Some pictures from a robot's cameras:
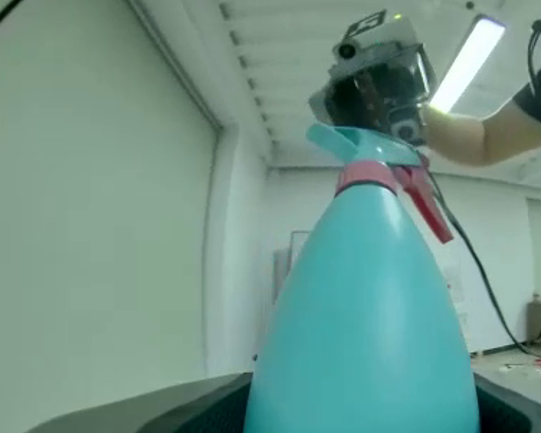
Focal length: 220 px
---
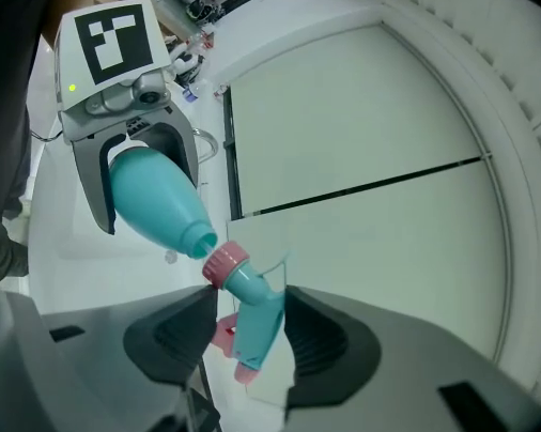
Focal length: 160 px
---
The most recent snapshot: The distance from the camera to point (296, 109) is 4.3 ft.
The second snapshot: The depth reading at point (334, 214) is 3.6 ft.
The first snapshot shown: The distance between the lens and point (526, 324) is 4.7 ft.
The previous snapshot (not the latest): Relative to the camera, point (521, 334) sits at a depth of 4.7 ft.
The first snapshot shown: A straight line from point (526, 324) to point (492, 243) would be 4.8 ft long.
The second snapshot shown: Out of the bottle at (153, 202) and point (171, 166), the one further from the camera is point (171, 166).
